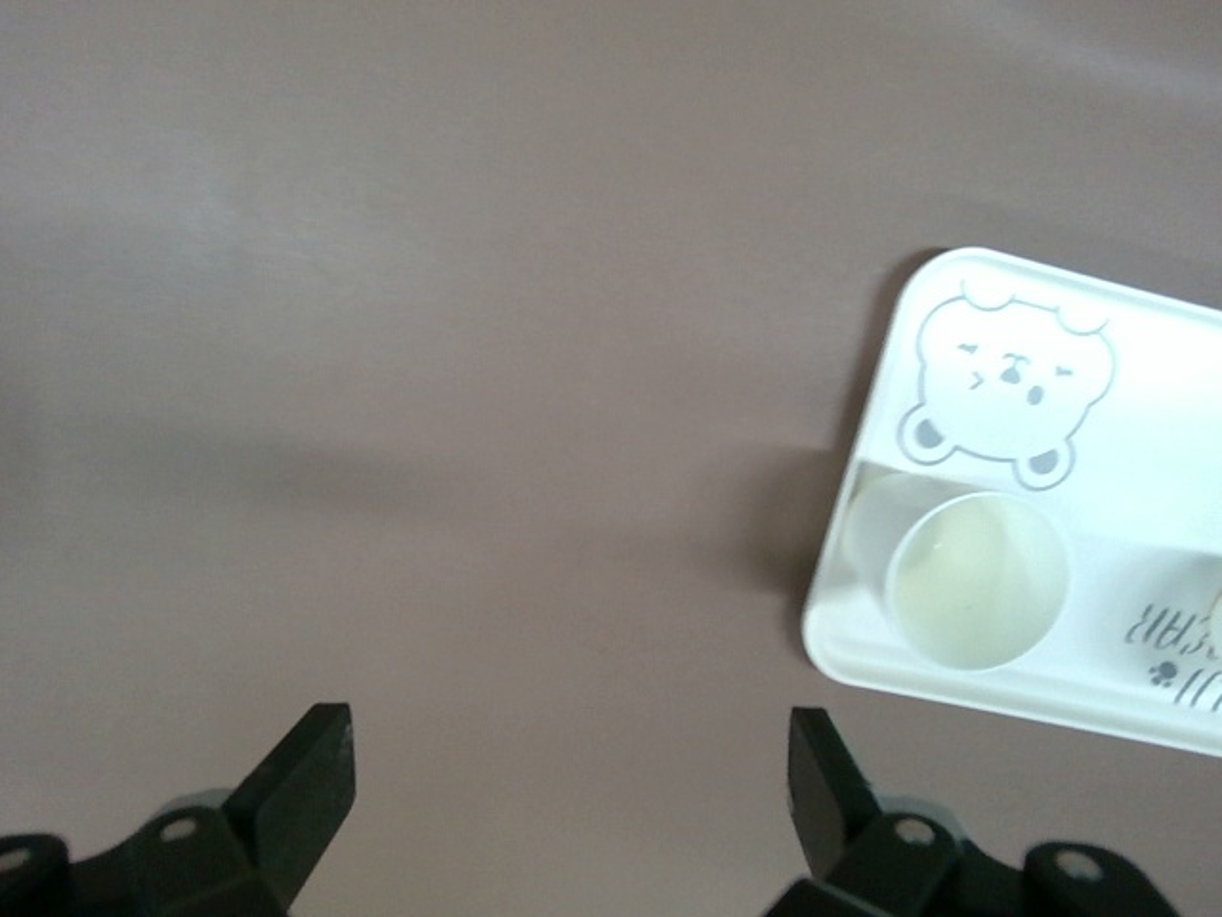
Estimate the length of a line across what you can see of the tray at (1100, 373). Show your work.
Physical span: about 22.4 cm
Edges: (1006, 714), (1091, 279)
Span in pixels = sqrt((1091 - 1006)^2 + (714 - 279)^2) = 443 px
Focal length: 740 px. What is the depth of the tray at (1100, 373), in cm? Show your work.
Depth = focal length * physical span / span in pixels = 740 * 22.4 / 443 = 37.4 cm
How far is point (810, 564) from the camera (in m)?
0.376
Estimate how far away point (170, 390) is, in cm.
34.4
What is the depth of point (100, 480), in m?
0.351
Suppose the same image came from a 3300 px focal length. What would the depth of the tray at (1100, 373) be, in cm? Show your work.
Depth = focal length * physical span / span in pixels = 3300 * 22.4 / 443 = 166.9 cm
